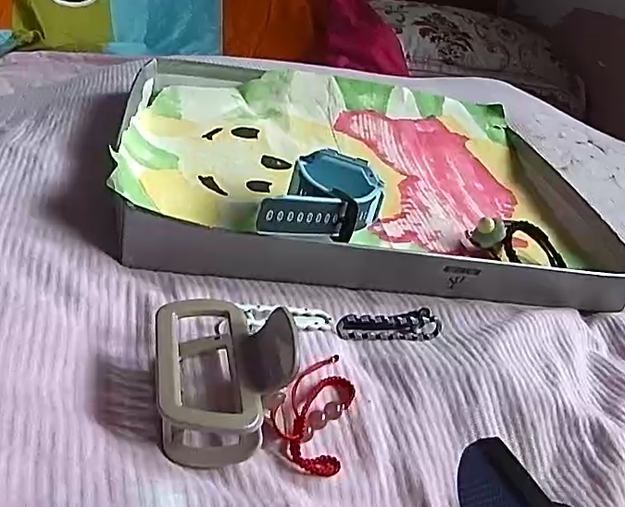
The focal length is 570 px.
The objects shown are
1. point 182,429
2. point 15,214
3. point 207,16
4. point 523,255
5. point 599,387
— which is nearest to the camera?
point 182,429

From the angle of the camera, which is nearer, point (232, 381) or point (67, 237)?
point (232, 381)

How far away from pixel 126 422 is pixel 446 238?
0.256 meters

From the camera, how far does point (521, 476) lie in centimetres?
9.1

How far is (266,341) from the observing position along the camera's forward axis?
8.08 inches

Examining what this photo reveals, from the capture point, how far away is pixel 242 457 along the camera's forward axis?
190mm

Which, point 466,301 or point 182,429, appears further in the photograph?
point 466,301

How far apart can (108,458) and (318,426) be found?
86mm

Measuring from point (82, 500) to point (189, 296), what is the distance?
0.123 meters

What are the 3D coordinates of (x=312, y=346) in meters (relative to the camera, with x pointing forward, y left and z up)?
(0.255, 0.000, -0.042)

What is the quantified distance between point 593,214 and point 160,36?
118.9cm

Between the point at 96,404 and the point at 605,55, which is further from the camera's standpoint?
the point at 605,55

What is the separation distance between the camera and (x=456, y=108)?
1.712 ft

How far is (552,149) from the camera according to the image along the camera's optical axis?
0.549m

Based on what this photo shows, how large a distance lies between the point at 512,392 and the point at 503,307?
0.073 metres

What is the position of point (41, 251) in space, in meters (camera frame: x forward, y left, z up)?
(0.240, 0.124, 0.002)

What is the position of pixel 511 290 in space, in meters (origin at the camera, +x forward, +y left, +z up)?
(0.323, -0.118, -0.021)

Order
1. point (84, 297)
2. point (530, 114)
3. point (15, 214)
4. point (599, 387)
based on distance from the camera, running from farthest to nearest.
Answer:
point (530, 114) → point (599, 387) → point (15, 214) → point (84, 297)

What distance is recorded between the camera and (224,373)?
20.5 cm

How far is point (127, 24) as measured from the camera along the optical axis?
1273 mm

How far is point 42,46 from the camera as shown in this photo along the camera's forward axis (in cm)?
106.5

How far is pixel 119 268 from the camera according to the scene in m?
0.256

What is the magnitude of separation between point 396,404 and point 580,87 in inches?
56.55
